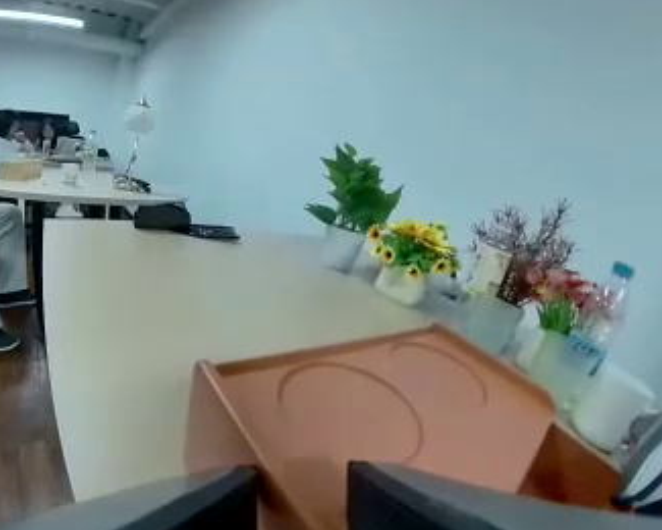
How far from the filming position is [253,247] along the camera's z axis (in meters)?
0.734

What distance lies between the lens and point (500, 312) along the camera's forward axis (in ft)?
1.492

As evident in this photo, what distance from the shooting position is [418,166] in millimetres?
1131

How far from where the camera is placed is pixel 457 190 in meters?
1.035

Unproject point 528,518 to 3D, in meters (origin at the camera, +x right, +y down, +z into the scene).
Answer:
(0.051, 0.060, 0.054)

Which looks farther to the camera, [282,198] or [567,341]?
[282,198]

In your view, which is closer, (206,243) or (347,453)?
(347,453)

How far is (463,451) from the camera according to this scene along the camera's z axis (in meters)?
0.144

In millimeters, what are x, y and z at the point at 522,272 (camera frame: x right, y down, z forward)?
(334, 4, 501)

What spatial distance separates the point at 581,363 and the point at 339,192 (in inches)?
24.04

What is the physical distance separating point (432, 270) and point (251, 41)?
2.057 metres

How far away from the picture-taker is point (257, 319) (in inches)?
14.78

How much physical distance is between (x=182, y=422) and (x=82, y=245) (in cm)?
45.0

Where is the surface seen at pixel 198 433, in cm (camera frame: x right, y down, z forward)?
(-6.6, 8.2, 12.9)

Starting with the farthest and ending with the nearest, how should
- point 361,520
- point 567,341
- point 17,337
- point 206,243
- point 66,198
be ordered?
point 17,337 → point 66,198 → point 206,243 → point 567,341 → point 361,520

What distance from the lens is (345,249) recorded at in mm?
748

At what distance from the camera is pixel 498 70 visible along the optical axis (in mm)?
926

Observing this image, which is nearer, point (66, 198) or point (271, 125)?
point (66, 198)

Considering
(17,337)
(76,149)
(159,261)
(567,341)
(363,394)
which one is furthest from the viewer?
(76,149)

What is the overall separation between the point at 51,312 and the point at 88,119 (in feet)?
16.523

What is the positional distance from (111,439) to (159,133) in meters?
3.474

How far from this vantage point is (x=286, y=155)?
5.295 ft

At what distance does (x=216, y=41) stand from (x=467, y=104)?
212.6 centimetres
